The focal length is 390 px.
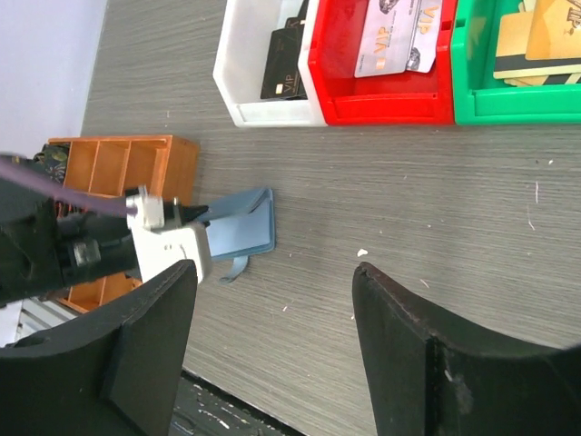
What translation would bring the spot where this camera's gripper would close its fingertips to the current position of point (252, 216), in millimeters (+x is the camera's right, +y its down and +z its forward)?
(-36, -21, 300)

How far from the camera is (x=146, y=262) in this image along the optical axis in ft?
0.862

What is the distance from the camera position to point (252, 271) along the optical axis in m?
0.453

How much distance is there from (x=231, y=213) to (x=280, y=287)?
0.100 m

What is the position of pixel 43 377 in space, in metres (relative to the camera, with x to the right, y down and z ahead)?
(-0.035, 0.022, 0.053)

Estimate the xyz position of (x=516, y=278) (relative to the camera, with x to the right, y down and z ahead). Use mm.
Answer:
(177, 47, 310)

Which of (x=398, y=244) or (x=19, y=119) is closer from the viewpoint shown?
(x=398, y=244)

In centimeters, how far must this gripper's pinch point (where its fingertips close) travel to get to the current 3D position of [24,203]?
17.7

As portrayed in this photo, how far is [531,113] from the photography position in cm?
28.9

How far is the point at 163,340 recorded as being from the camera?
0.353 feet

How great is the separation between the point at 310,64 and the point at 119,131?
1.382ft

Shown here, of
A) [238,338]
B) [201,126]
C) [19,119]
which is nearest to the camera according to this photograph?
[238,338]

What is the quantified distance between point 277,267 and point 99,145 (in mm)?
353

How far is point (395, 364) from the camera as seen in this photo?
9.7cm

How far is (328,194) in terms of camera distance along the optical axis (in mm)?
412

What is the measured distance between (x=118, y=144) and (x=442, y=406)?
619 millimetres

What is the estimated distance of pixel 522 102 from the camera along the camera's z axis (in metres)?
0.287

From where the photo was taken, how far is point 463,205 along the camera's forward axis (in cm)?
33.9

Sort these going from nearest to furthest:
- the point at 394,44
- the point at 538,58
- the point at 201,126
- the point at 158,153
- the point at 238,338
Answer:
the point at 538,58
the point at 394,44
the point at 238,338
the point at 201,126
the point at 158,153

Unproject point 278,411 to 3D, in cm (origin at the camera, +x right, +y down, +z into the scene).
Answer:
(-1.3, 20.4, 41.0)

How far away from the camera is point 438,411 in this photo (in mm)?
71

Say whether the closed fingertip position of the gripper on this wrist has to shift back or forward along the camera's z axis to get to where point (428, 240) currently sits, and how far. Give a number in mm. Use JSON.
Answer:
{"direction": "forward", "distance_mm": 201}

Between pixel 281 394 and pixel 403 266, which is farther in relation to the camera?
pixel 281 394

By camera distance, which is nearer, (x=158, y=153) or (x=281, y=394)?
(x=281, y=394)

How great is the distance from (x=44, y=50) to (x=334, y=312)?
732 millimetres

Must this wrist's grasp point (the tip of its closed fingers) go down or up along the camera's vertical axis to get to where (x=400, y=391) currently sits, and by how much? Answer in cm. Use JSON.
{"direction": "down", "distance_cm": 2.1}

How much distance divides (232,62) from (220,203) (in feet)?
0.527
